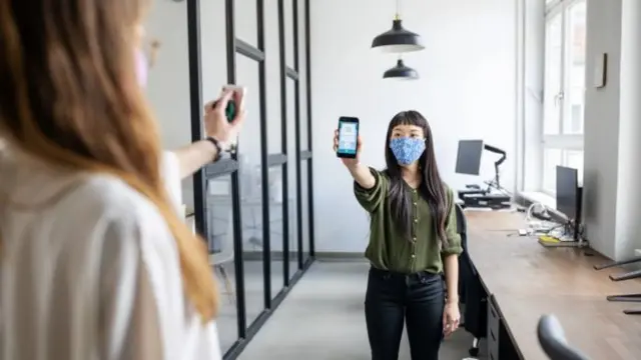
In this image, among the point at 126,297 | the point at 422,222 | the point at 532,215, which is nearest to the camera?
the point at 126,297

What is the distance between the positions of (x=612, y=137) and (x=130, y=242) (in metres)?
2.87

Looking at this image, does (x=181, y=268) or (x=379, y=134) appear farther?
(x=379, y=134)

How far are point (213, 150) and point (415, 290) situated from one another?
1.28m

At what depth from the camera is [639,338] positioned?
1858mm

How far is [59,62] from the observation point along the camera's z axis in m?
0.63

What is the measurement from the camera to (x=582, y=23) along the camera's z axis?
16.9 feet

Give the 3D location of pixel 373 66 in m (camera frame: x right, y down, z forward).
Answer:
(0.57, -1.22, 6.27)

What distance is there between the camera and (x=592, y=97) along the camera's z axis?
127 inches

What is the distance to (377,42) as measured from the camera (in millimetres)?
4043

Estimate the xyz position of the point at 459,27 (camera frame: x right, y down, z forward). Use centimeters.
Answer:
(146, -161, 613)

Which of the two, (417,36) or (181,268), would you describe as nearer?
(181,268)

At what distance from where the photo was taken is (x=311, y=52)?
6.32 metres

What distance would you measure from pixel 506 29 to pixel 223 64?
144 inches

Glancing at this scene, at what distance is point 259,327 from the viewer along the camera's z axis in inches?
167

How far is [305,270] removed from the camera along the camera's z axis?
6012 mm

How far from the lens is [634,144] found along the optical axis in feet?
9.27

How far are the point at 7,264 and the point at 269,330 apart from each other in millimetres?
3691

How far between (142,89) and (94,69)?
3.7 inches

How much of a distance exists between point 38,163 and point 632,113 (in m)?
2.84

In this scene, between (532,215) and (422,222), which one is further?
(532,215)

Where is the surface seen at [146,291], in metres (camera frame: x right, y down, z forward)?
(-0.18, 0.12, 0.61)

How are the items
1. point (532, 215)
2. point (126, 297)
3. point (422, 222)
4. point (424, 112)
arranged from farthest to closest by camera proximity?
point (424, 112), point (532, 215), point (422, 222), point (126, 297)
